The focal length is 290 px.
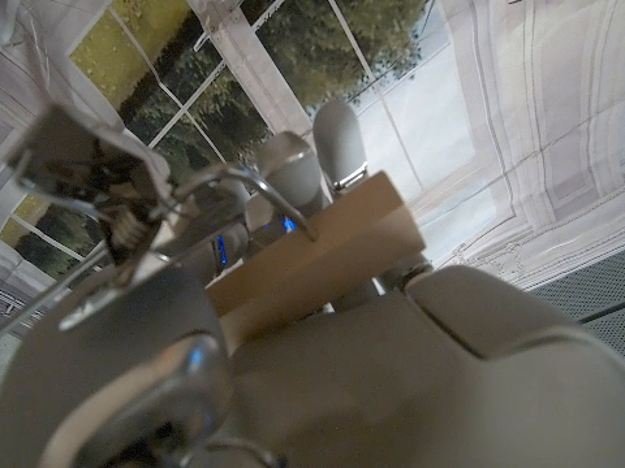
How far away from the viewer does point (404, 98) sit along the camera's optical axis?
0.338 metres

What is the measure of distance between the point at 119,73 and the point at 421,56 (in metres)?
0.342

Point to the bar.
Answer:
[313,254]

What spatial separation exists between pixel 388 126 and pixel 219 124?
202 millimetres

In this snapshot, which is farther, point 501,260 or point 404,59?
point 501,260

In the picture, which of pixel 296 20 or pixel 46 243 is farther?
pixel 46 243

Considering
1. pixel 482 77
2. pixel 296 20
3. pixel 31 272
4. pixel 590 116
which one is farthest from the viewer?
pixel 31 272

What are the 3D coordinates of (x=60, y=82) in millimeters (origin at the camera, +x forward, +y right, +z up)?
(331, -315, 174)

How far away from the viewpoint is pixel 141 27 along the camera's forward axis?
0.309 meters

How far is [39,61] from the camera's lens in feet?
1.062

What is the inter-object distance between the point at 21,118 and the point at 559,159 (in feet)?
2.474

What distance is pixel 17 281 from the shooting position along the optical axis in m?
0.492

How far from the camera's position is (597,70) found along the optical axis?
0.375m

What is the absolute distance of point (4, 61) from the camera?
1.072 ft

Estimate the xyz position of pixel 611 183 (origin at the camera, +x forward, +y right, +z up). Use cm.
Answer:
(48.6, 43.8, 6.8)

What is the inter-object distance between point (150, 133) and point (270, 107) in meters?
0.164

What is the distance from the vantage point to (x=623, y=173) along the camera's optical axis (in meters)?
0.481

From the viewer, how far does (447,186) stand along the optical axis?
0.438 meters
